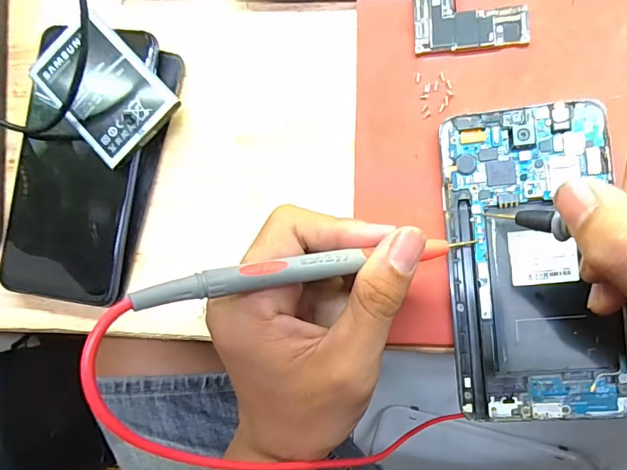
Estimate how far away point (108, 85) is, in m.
0.237
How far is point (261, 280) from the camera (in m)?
0.168
